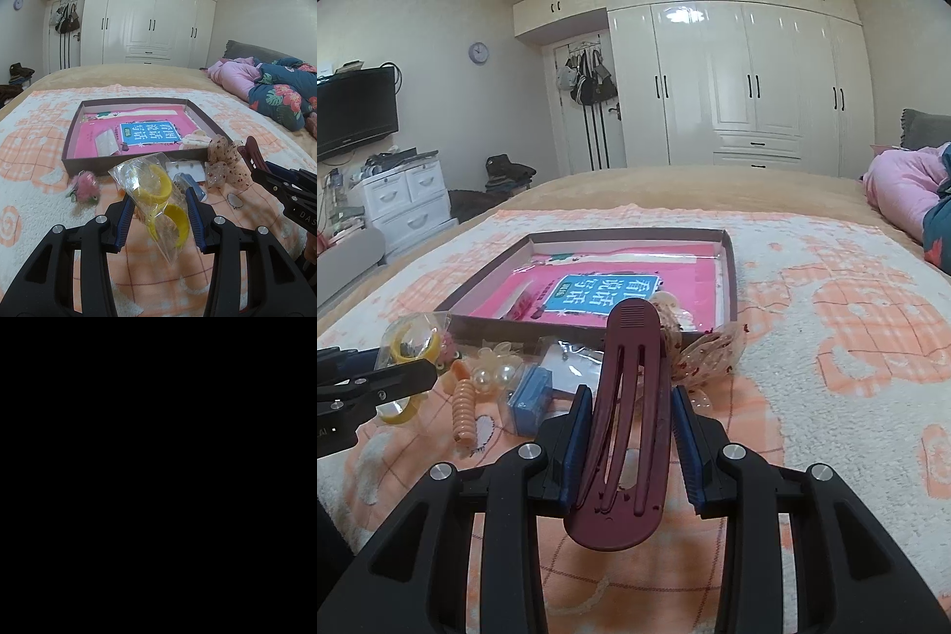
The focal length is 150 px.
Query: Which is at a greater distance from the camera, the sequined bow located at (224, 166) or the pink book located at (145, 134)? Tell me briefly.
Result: the pink book
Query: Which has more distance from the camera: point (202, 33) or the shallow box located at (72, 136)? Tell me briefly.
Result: Farther: point (202, 33)
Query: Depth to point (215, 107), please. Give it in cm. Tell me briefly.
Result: 48.8 cm.
